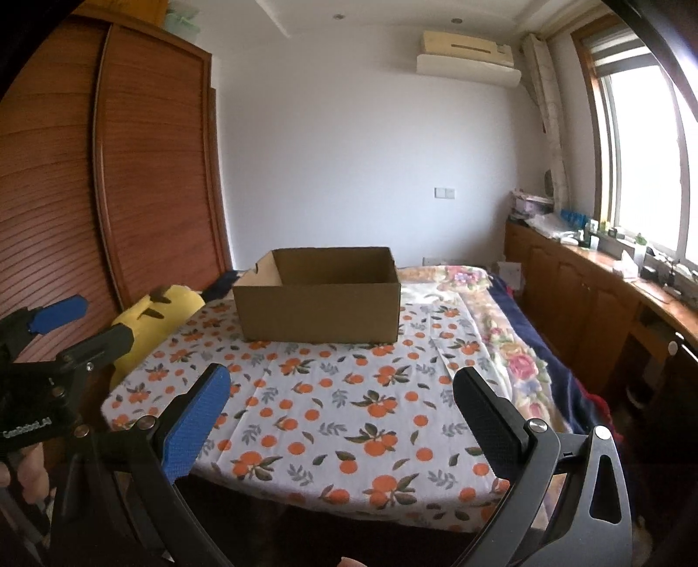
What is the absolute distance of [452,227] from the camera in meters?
2.116

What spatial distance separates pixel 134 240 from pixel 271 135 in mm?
1691

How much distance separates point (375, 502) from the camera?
0.220 metres

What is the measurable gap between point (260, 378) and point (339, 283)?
348 mm

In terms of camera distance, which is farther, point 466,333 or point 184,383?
point 466,333

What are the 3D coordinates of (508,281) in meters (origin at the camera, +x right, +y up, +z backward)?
(1.309, 0.059, -1.828)

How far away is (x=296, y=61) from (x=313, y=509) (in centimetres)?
267.4

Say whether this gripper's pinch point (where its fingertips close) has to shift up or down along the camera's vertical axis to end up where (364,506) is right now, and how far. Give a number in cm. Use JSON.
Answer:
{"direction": "down", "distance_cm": 19.8}

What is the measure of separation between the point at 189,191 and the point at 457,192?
195.1 centimetres

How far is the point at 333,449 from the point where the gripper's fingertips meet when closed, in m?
0.230

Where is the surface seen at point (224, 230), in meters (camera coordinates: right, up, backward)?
(-1.099, 0.546, -2.319)

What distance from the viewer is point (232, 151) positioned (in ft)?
6.843

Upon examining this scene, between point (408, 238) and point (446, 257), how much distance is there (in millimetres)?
380

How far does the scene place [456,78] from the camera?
1.564m

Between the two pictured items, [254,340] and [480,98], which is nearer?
[254,340]

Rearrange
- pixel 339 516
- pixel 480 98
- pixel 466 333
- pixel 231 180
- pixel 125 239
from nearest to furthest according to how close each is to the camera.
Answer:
pixel 339 516 → pixel 466 333 → pixel 125 239 → pixel 480 98 → pixel 231 180

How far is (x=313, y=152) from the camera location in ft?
6.651

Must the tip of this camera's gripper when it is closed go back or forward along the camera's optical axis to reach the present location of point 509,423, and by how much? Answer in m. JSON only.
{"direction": "back", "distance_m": 0.064}

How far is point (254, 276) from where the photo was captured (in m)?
0.569

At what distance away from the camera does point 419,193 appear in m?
2.049

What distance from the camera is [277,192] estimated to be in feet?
7.229

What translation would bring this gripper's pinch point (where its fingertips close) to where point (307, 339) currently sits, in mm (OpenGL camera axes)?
(-67, -59, -378)

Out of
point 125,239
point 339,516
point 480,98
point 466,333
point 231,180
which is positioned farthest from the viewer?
point 231,180

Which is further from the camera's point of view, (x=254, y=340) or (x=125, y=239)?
(x=125, y=239)

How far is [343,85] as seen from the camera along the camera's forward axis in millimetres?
1748

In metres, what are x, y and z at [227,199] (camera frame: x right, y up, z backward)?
(-1.074, 0.845, -2.278)

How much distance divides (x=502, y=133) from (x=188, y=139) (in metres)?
2.303
